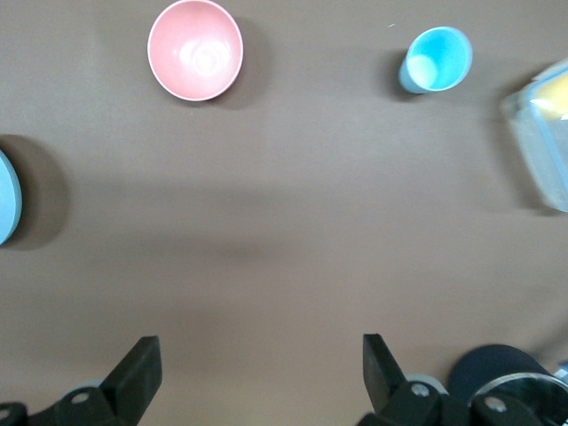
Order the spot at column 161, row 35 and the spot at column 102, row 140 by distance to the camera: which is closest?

The spot at column 161, row 35.

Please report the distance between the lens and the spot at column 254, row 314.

Around 59 centimetres.

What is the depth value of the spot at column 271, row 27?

Around 51 centimetres.

